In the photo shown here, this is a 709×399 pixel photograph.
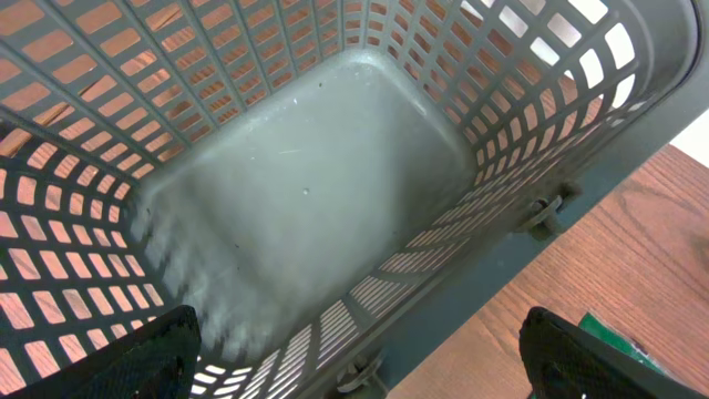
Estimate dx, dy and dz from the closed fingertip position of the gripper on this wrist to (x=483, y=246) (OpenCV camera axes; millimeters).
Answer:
(57, -13, 65)

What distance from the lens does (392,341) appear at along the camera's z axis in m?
0.14

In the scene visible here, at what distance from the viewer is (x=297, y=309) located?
1.210 feet

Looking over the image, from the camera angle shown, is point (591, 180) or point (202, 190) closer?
point (591, 180)

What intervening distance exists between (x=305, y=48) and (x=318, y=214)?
177mm

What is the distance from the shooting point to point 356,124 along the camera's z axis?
0.41 meters

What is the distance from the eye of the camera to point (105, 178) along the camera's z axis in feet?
1.14

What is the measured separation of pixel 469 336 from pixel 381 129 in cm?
25.3

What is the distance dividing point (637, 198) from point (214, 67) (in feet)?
1.67

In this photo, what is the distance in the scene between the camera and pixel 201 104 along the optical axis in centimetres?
34.4

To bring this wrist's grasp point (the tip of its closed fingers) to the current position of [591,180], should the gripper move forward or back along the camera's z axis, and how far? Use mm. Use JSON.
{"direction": "forward", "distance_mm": 64}

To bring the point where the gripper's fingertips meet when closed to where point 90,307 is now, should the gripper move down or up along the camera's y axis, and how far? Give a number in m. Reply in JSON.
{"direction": "down", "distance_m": 0.048}

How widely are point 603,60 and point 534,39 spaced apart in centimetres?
5.5

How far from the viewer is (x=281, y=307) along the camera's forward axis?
369 millimetres

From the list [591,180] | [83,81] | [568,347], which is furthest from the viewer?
[83,81]

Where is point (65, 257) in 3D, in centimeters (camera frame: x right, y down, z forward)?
(-22.4, 4.4, 27.5)

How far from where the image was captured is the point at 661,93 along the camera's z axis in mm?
177

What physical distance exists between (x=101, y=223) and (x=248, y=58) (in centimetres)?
21.1

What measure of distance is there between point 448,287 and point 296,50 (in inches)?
12.24

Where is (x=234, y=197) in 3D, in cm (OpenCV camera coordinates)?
(-13.3, -0.3, 39.1)

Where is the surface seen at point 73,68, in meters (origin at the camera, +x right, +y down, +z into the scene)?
(-0.196, -0.092, 0.246)

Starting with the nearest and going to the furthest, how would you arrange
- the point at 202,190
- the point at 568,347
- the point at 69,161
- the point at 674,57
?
the point at 568,347 → the point at 674,57 → the point at 69,161 → the point at 202,190

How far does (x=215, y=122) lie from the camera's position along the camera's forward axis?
381mm

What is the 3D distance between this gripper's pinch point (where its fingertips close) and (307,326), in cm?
27.5

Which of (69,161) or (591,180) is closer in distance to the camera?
(591,180)

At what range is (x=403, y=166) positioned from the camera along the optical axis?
1.335 ft
